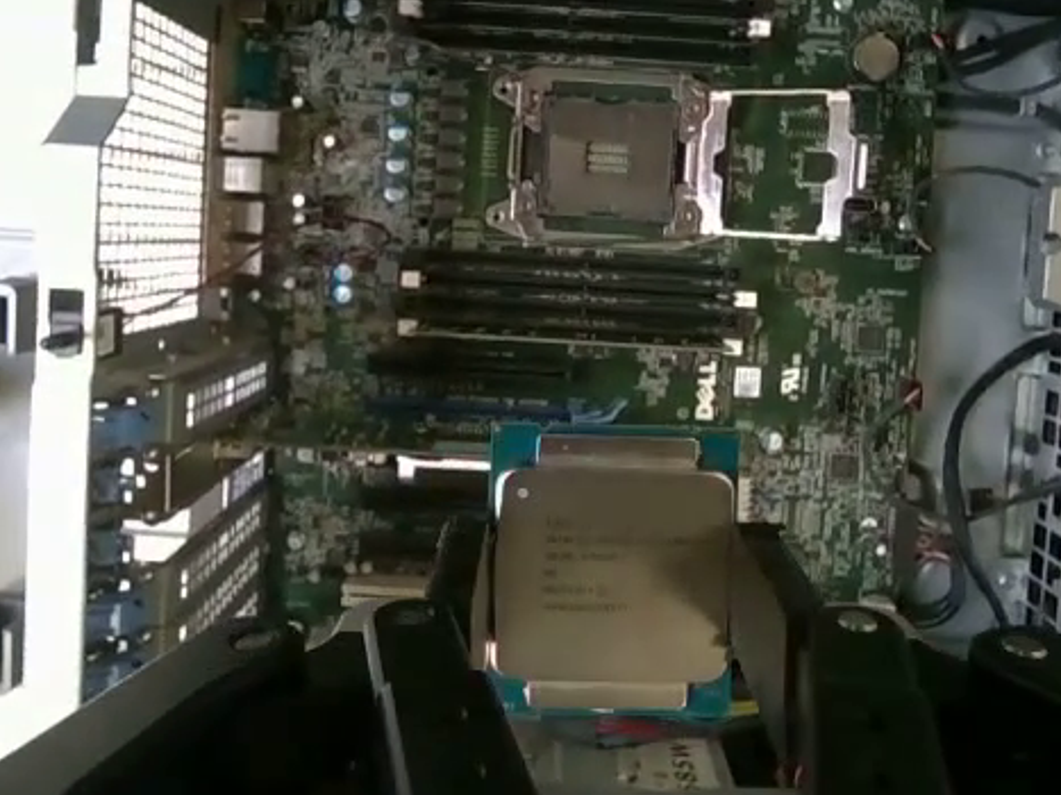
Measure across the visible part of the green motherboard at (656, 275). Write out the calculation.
True span: about 28.8 cm
Edge pixels: (269, 281), (919, 271)
Span in pixels = sqrt((919 - 269)^2 + (281 - 271)^2) = 650 px
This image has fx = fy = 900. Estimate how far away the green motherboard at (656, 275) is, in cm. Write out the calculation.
Depth = focal length * true span / span in pixels = 900 * 28.8 / 650 = 39.9 cm
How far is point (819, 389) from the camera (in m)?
0.40
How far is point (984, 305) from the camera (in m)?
0.41
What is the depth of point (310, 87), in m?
0.39
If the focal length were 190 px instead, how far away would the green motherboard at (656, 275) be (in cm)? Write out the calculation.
Depth = focal length * true span / span in pixels = 190 * 28.8 / 650 = 8.4 cm
